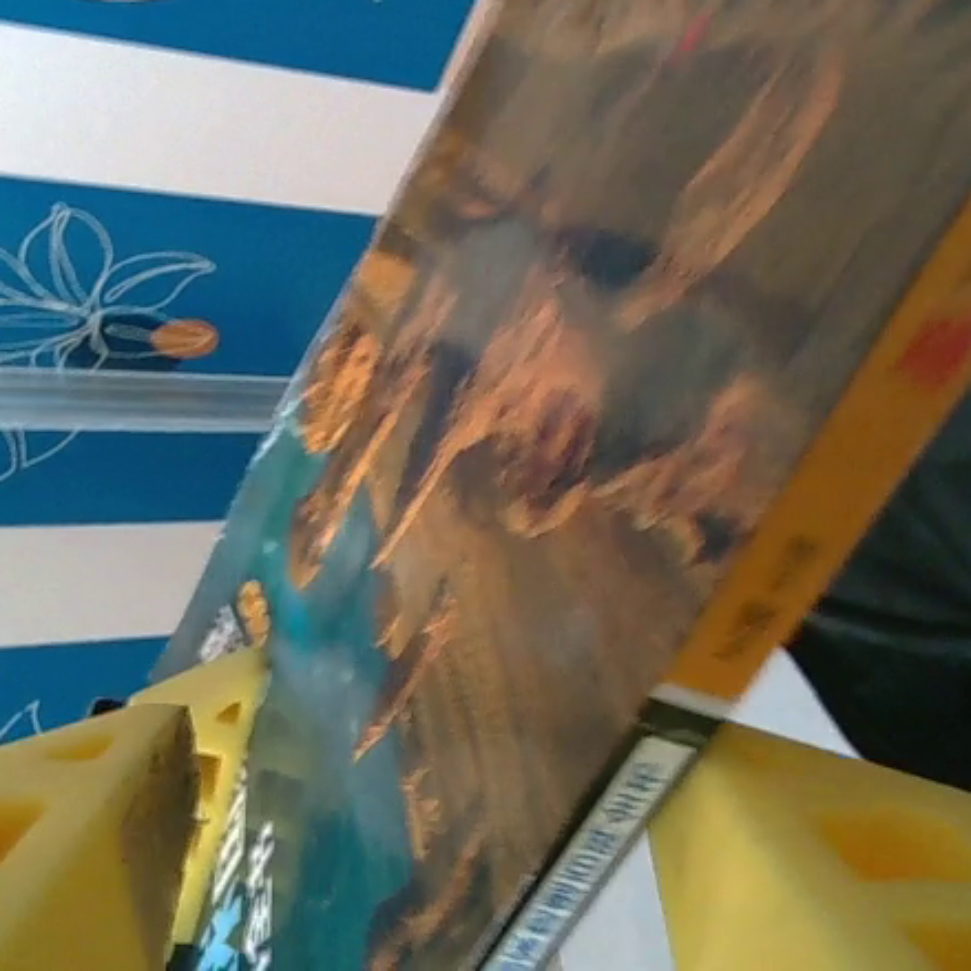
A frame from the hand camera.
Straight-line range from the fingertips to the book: 6.4 cm.
